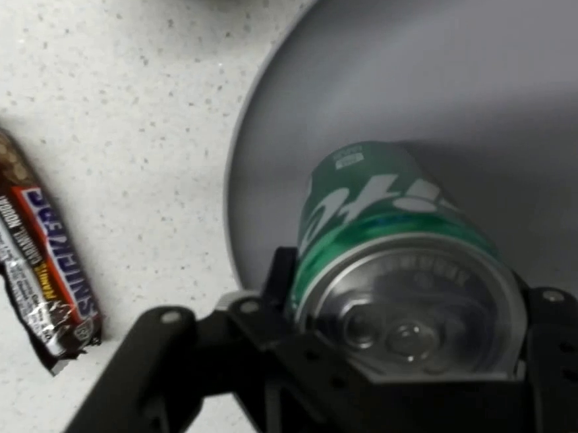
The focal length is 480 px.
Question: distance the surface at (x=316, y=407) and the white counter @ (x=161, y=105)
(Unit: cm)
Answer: 17.6 centimeters

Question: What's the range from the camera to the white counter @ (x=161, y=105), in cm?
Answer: 22.2 centimeters

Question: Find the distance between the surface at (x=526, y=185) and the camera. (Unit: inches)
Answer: 8.9 inches

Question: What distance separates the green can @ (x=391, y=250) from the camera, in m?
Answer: 0.121 meters

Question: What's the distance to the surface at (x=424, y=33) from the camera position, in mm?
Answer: 200 millimeters

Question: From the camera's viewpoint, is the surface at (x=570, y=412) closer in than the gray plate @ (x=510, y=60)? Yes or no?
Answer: yes

